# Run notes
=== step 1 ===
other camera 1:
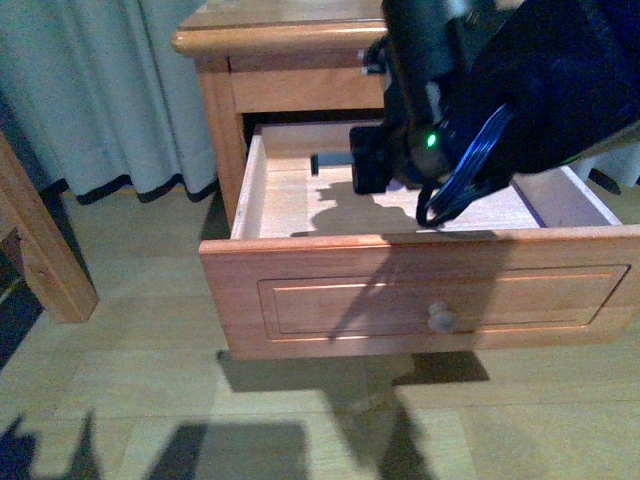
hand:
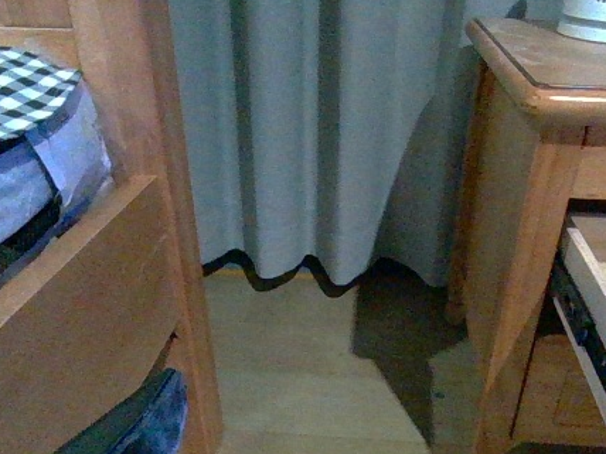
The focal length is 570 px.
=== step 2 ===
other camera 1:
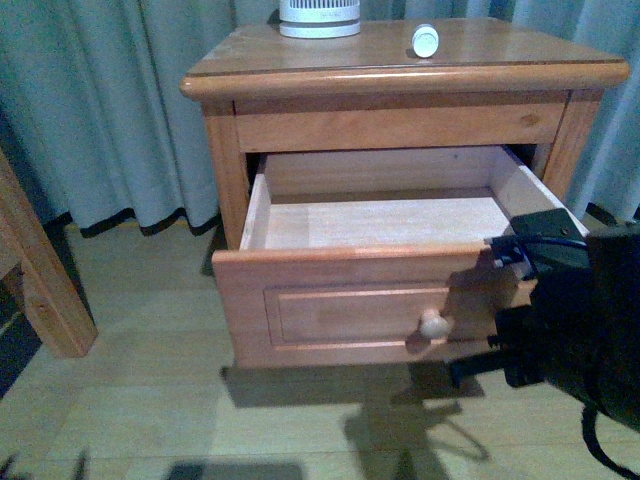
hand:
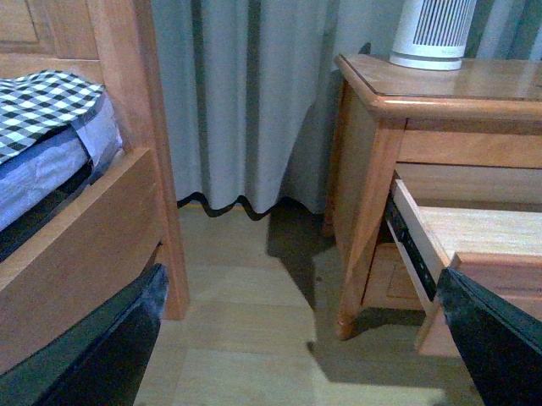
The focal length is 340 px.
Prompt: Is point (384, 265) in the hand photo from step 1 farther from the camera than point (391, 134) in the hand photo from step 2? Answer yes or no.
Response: Yes.

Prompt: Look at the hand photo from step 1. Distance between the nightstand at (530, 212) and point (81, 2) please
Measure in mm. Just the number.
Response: 386

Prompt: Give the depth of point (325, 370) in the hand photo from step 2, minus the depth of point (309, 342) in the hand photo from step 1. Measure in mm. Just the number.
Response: -311

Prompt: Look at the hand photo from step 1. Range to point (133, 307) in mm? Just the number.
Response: 476

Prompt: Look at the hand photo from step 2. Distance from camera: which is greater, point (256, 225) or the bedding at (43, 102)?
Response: point (256, 225)

